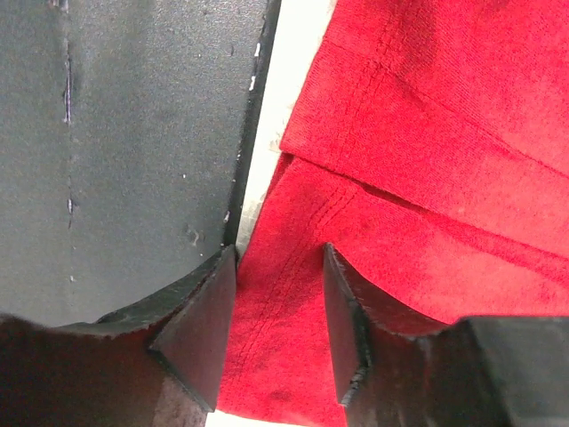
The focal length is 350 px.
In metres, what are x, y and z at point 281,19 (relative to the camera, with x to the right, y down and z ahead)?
(-0.003, -0.064, 0.116)

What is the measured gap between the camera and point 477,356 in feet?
0.103

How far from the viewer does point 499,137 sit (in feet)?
0.426

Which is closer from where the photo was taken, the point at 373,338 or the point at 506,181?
the point at 373,338

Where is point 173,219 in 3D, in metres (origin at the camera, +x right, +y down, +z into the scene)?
(-0.048, 0.003, 0.141)

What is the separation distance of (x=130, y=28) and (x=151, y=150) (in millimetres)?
41

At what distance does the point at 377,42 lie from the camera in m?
0.114

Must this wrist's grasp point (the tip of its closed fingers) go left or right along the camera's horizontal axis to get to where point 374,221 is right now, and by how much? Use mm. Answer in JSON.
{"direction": "right", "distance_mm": 38}

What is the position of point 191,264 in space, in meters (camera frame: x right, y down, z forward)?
(-0.043, 0.023, 0.150)

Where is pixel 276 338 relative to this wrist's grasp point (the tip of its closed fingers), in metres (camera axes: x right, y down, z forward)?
(-0.002, 0.040, 0.011)

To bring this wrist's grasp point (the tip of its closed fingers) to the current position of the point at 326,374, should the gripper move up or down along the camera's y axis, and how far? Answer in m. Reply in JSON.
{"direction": "down", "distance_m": 0.062}

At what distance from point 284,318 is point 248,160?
0.071 metres

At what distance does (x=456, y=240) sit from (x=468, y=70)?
0.067 meters

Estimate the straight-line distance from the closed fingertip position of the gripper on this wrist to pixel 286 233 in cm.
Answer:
1.5

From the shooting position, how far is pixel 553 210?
0.473 ft

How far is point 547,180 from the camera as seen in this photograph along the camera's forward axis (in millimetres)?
139

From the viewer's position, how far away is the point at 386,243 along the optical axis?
0.471 feet

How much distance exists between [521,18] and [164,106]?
12.4 centimetres

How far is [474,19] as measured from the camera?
4.46 inches

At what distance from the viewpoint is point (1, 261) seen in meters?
0.145

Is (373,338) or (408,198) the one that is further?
(408,198)

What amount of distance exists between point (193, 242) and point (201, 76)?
0.215 feet

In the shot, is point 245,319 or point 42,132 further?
point 245,319

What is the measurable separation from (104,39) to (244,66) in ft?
0.152

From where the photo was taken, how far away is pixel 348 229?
13.9 centimetres

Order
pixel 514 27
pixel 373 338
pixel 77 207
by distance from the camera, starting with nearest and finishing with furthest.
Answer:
1. pixel 373 338
2. pixel 514 27
3. pixel 77 207

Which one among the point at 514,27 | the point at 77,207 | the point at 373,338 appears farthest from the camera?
the point at 77,207
